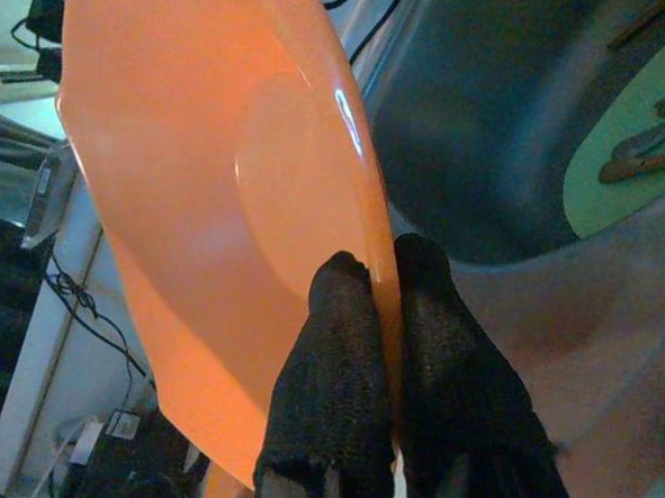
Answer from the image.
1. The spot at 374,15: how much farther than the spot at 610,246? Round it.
34cm
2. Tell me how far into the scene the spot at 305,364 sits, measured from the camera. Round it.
7cm
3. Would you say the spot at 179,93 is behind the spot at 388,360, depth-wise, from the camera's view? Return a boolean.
true
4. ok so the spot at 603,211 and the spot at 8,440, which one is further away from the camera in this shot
the spot at 8,440
